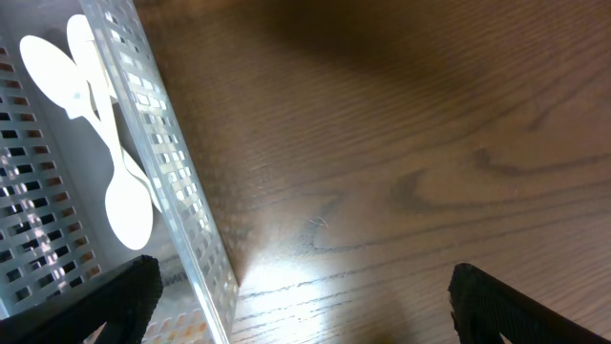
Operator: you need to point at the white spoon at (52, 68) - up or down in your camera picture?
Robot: up
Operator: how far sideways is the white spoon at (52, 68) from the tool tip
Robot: 197mm to the left
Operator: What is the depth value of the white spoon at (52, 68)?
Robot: ~239mm
